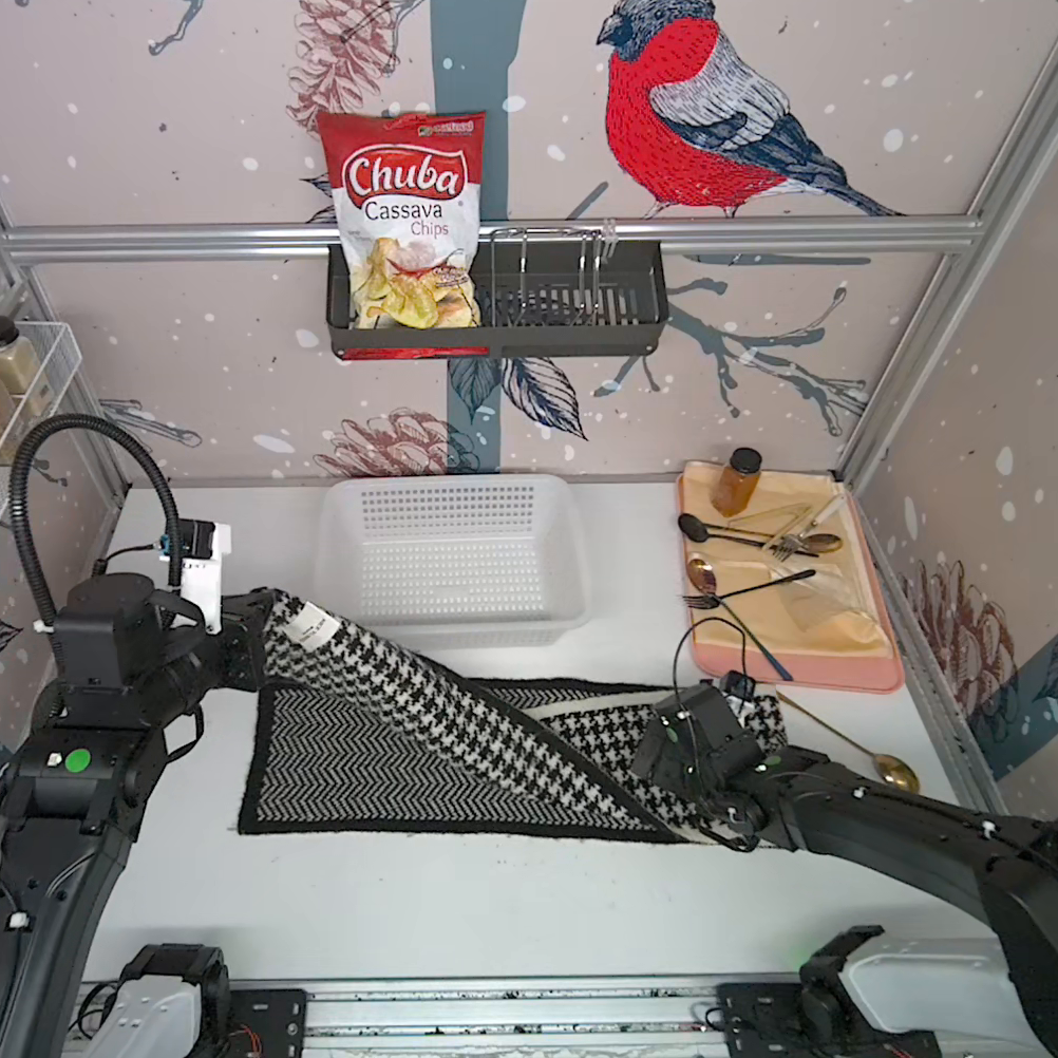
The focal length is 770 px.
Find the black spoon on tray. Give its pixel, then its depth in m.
(691, 527), 1.150 m
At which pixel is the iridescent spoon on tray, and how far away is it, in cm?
(815, 540), 113.1 cm
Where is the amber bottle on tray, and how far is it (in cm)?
(734, 488), 114.6 cm
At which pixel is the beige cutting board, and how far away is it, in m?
(793, 568), 1.111 m
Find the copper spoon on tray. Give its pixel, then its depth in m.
(699, 572), 1.081 m
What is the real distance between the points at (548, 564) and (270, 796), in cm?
49.8
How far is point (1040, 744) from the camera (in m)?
0.893
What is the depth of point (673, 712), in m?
0.728
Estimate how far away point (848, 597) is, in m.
1.079
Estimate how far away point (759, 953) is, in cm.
79.2
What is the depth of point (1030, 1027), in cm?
45.9
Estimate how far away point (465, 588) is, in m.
1.095
